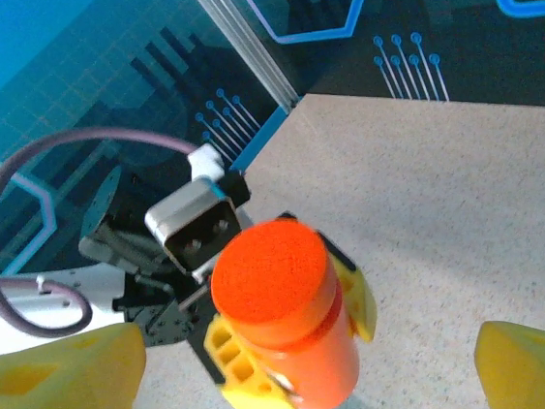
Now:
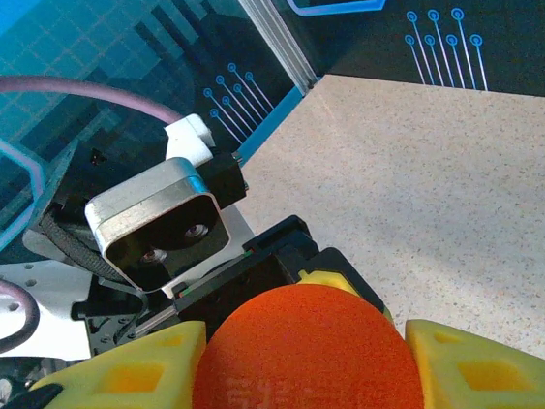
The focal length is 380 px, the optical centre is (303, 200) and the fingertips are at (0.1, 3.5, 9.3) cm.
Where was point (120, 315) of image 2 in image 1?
[151, 306]
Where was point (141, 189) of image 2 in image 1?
[182, 199]
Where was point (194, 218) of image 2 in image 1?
[218, 216]
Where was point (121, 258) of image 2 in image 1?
[174, 247]
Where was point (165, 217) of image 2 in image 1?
[202, 216]
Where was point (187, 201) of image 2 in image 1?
[215, 204]
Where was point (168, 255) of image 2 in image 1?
[202, 243]
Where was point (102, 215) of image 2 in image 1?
[158, 218]
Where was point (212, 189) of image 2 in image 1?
[229, 195]
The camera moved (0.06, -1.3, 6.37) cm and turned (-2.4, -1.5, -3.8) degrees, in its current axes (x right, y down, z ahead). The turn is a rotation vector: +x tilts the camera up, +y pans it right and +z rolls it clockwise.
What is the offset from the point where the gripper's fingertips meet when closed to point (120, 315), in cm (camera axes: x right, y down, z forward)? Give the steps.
Match in image 1: (151, 306)
Lens distortion: small
Corrected for the turn = (151, 306) rotated by (2.4, 1.5, 3.8) degrees = (158, 278)
Shift in x = 158 - 120 = 38 px
Pixels from centre = 158 - 303 = -145 px
Depth = (focal length * move right - pixels from centre * move ahead) / shift = (380 * 0.06 - (-145) * 6.37) / 38 = (22.8 - (-923.65)) / 38 = 946.45 / 38 = 24.9 cm
Right of the camera = (x - centre x) * depth / focal length = (120 - 303) * 24.9 / 380 = -12.0 cm
Down from the camera = (y - centre y) * depth / focal length = (315 - 200) * 24.9 / 380 = 7.5 cm
Offset = (right, down, depth) - fingertips = (-12.0, 7.5, 24.9) - (0.1, 3.5, 9.3) = (-12.1, 4.0, 15.6) cm
Between the fingers? no
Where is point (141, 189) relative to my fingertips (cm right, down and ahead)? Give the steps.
Match in image 1: (182, 199)
Lens distortion: small
Corrected for the turn = (182, 199) rotated by (2.4, 1.5, 3.8) degrees = (194, 176)
Shift in x = 194 - 141 = 53 px
Pixels from centre = 194 - 303 = -109 px
Depth = (focal length * move right - pixels from centre * move ahead) / shift = (380 * 0.06 - (-109) * 6.37) / 53 = (22.8 - (-694.33)) / 53 = 717.13 / 53 = 13.5 cm
Right of the camera = (x - centre x) * depth / focal length = (141 - 303) * 13.5 / 380 = -5.8 cm
Down from the camera = (y - centre y) * depth / focal length = (189 - 200) * 13.5 / 380 = -0.4 cm
Offset = (right, down, depth) - fingertips = (-5.8, -0.4, 13.5) - (0.1, 3.5, 9.3) = (-5.9, -3.9, 4.2) cm
Between the fingers? no
